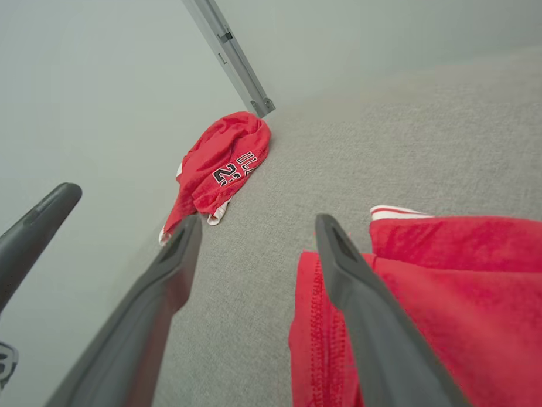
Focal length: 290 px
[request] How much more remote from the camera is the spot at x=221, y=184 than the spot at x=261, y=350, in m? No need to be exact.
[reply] ~0.19 metres.
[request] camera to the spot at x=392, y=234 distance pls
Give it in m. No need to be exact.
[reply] ~0.18 metres.
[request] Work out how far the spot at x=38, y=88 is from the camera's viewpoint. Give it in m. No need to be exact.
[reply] ~0.61 metres.
